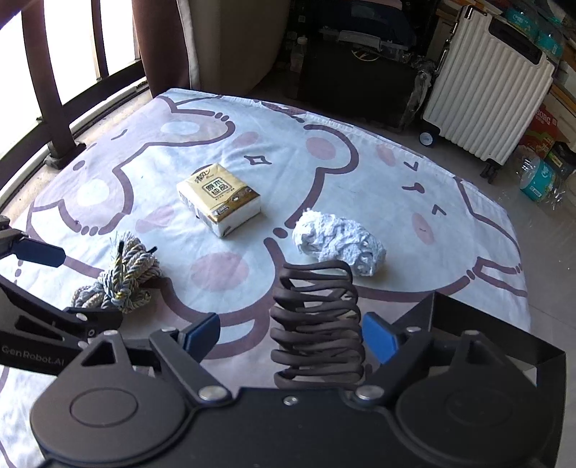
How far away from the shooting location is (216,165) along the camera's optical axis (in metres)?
0.270

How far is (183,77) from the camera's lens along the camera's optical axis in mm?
428

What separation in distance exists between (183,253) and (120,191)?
0.439 ft

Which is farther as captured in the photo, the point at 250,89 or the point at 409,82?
the point at 250,89

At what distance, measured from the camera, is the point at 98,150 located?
31.5cm

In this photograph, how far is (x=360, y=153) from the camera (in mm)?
360

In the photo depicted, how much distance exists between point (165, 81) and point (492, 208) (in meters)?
0.668

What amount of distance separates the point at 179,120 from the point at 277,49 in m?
0.622

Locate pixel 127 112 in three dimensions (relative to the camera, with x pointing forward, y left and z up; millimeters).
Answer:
(494, 399, 331)

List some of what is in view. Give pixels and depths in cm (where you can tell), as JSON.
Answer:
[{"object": "black open box", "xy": [504, 335], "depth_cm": 16.9}, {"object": "dark brown coiled band", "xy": [317, 324]}, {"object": "white ribbed suitcase", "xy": [482, 83], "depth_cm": 53.7}]

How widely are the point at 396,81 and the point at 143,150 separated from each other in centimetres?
70.0

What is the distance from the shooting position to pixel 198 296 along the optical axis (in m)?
0.212

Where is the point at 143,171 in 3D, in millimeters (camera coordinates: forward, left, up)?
(291, 190, 99)

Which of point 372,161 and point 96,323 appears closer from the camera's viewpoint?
point 96,323

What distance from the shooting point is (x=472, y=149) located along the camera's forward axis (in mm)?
717

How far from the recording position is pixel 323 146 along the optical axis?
35.8cm

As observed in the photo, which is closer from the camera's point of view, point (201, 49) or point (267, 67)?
point (201, 49)

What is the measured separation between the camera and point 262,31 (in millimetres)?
583
